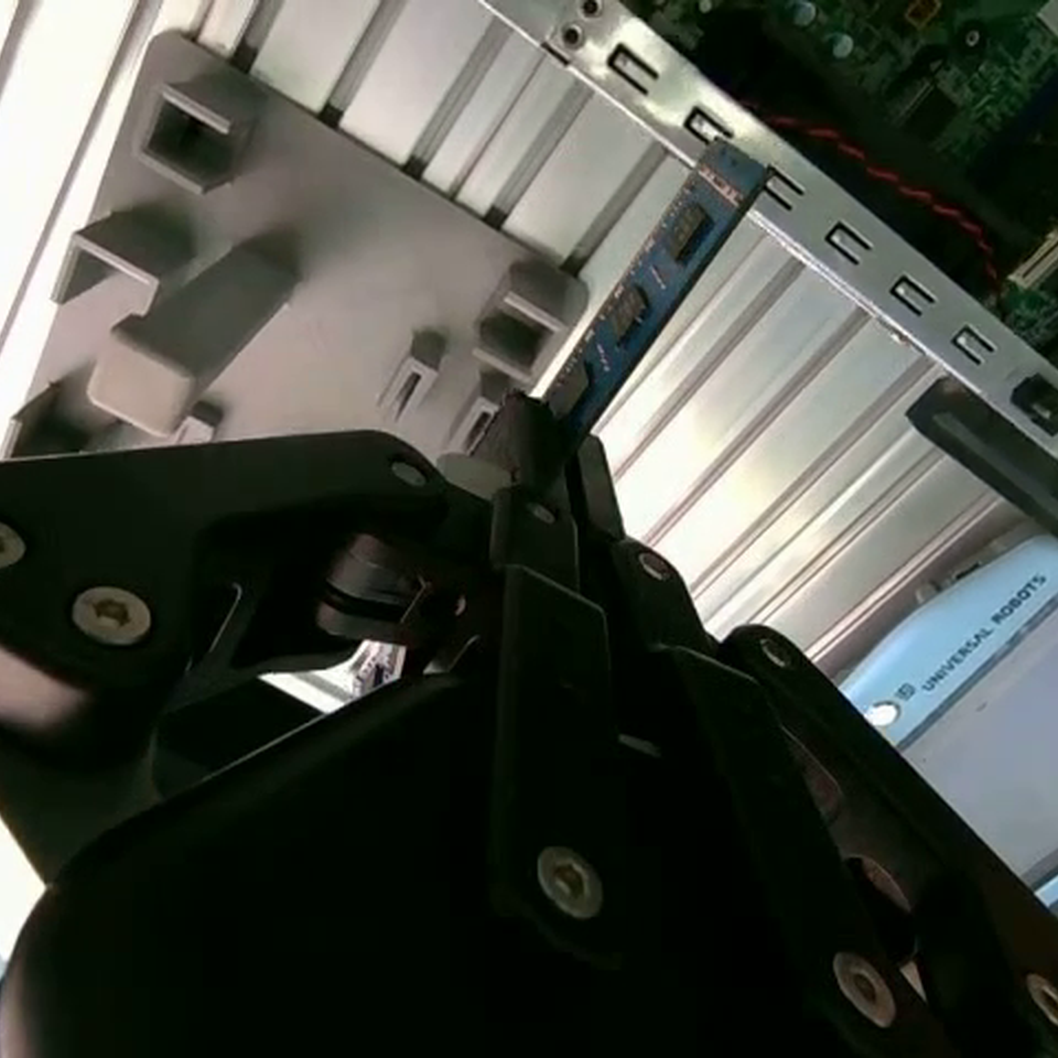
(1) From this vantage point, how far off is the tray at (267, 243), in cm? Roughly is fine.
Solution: 38 centimetres.
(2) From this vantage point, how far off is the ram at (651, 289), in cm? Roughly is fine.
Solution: 15 centimetres.
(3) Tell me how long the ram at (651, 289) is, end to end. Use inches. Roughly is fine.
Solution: 2 inches.
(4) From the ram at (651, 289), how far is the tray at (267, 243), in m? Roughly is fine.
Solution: 0.27 metres.
